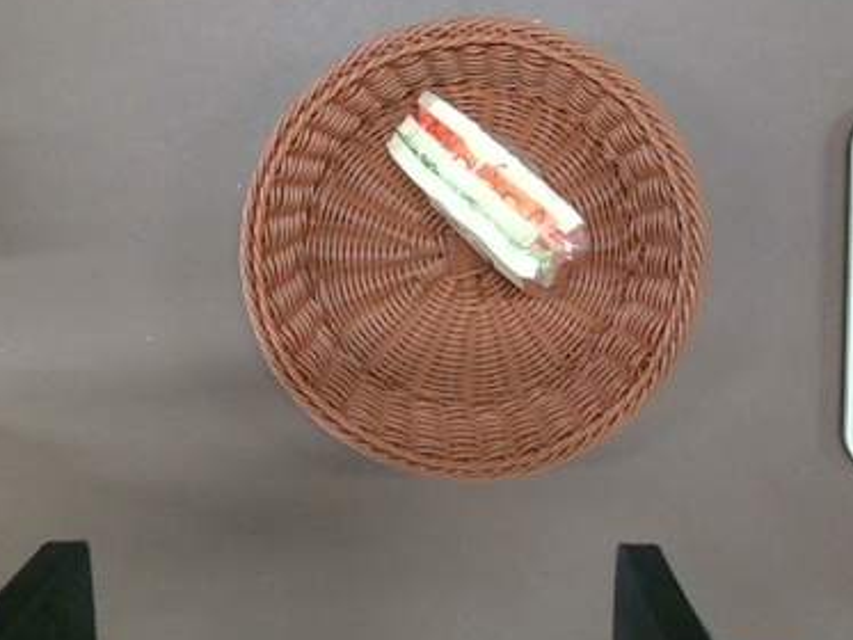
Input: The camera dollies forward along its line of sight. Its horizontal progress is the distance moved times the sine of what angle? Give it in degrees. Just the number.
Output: 11
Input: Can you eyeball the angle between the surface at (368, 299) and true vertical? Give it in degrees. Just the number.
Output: 88
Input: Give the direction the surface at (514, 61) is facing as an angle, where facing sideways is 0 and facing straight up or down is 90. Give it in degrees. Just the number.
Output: 30
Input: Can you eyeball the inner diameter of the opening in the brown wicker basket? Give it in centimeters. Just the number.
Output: 28
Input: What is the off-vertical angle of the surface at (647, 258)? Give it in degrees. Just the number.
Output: 39
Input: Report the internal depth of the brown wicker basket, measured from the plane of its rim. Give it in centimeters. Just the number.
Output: 5
